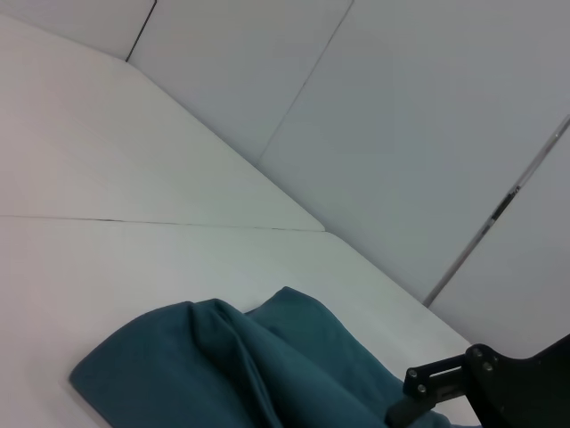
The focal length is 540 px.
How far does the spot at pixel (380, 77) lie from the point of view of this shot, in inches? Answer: around 33.9 inches
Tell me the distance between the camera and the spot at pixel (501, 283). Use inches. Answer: around 30.5 inches
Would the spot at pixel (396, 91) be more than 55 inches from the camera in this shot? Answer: no
